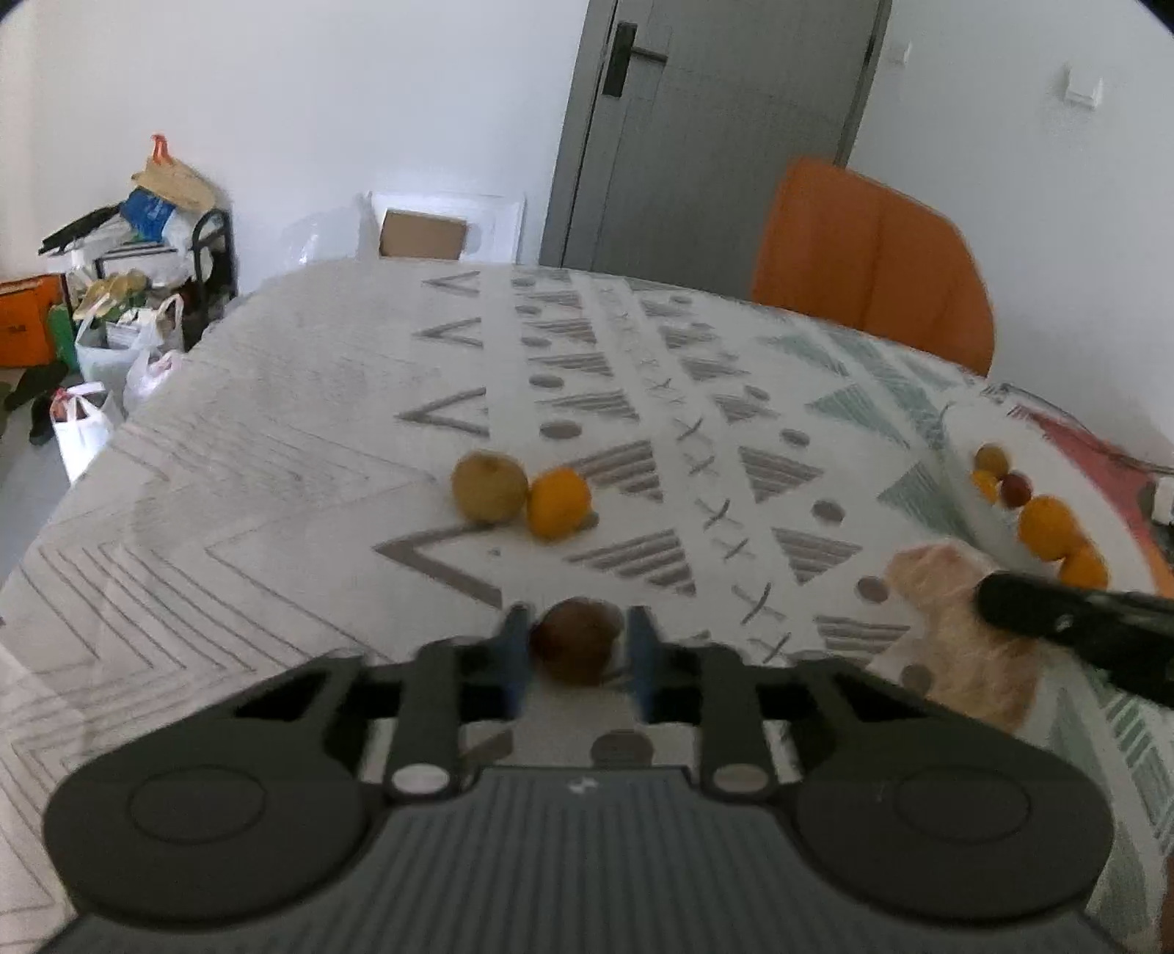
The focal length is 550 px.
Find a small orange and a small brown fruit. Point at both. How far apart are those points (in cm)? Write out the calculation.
Small orange: pixel (559, 503), depth ≈ 19.8 cm
Small brown fruit: pixel (576, 640), depth ≈ 14.0 cm
Difference in the image plane ≈ 3.6 cm
Depth difference = 19.8 - 14.0 = 5.8 cm
Straight-line distance = sqrt(difference in the image plane^2 + depth difference^2) = sqrt(3.6^2 + 5.8^2) = 6.8 cm
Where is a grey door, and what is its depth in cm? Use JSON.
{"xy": [704, 125], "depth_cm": 130.4}
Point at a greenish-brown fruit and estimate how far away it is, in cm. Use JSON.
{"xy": [488, 487], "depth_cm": 19.4}
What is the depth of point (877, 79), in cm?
114.9
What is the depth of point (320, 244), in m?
1.258
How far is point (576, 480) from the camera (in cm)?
20.4
